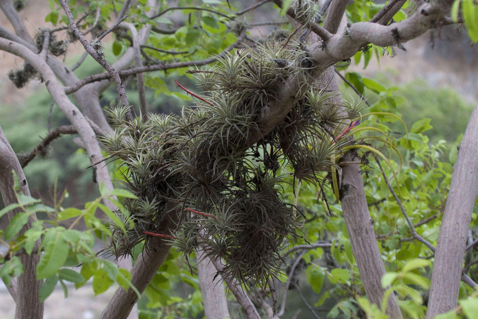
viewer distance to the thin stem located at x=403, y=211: 1105 mm
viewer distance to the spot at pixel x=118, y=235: 864 mm
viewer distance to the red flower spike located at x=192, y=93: 827 mm
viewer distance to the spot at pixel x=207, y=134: 767 mm
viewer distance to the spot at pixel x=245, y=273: 815 mm
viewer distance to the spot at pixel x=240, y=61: 742 mm
